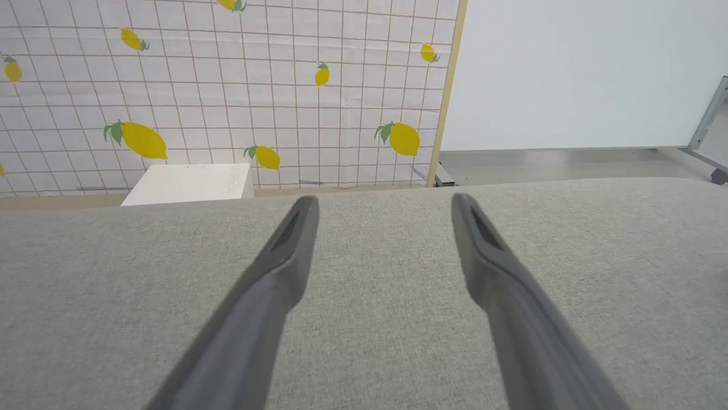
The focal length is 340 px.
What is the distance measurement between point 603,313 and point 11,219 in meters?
0.46

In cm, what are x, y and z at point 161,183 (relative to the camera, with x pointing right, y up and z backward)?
(-43.3, 4.7, -71.6)

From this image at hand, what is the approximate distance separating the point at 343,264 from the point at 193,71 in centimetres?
61.6

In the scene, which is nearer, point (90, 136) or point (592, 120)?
point (90, 136)

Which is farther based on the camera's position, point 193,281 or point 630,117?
point 630,117

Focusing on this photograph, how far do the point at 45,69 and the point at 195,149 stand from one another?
300mm

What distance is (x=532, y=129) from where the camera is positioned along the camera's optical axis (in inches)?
42.51

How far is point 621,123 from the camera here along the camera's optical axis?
112.9cm

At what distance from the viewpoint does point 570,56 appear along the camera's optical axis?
952mm

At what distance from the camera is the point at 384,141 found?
82.1cm

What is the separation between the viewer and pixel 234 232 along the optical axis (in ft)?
0.89

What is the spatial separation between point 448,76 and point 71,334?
2.515ft

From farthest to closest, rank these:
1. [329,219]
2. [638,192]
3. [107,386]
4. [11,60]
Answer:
[11,60]
[638,192]
[329,219]
[107,386]

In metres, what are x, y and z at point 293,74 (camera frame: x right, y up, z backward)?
(-0.150, 0.279, -0.695)

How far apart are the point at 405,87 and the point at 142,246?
63.9 cm

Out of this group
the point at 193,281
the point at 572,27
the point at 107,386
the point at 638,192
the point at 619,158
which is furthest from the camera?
the point at 619,158

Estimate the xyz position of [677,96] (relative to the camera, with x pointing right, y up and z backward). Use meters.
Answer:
(1.117, 0.385, -1.106)

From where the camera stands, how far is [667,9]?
914mm

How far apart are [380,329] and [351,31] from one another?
634 millimetres

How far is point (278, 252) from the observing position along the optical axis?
8.6cm

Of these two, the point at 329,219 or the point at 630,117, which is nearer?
the point at 329,219

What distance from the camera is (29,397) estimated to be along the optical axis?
6.18 inches

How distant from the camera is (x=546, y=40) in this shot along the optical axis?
2.978 feet
